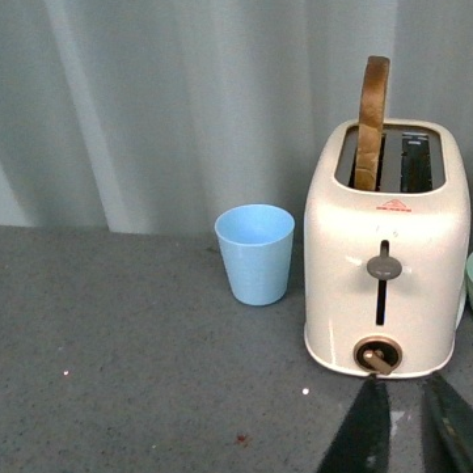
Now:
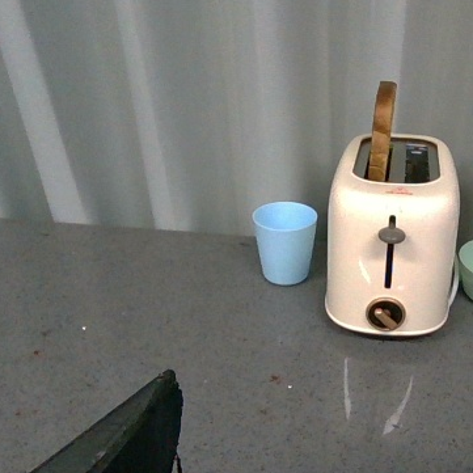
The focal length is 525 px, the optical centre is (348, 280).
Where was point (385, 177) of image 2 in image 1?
[376, 181]
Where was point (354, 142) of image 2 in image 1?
[337, 132]
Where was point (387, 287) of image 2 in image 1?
[379, 325]
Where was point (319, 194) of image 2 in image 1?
[298, 187]
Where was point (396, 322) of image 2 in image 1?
[390, 365]
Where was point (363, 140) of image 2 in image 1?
[349, 129]
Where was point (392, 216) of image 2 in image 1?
[384, 242]
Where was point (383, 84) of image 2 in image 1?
[372, 60]
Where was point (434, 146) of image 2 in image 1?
[436, 135]
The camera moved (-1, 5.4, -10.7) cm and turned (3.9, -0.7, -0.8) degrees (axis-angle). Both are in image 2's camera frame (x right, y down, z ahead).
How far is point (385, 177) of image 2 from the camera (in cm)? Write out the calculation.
In image 1: (376, 181)
Lens distortion: small
Corrected for the turn = (376, 181) rotated by (-3.9, 0.7, 0.8) degrees = (383, 218)
Parallax in y = 218 - 177 = 41 px
Pixels from centre = 218 - 280 = -62 px
Depth = (focal length × move down - pixels from centre × move ahead) / parallax = (525 × 5.4 - (-62) × (-10.7)) / 41 = (2835 - 663.4) / 41 = 2171.6 / 41 = 53.0 cm
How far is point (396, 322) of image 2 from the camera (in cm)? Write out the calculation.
In image 1: (390, 365)
Lens distortion: small
Corrected for the turn = (390, 365) rotated by (-3.9, 0.7, 0.8) degrees = (396, 403)
Parallax in y = 403 - 322 = 81 px
Pixels from centre = 403 - 280 = 123 px
Depth = (focal length × move down - pixels from centre × move ahead) / parallax = (525 × 5.4 - 123 × (-10.7)) / 81 = (2835 - (-1316.1)) / 81 = 4151.1 / 81 = 51.2 cm
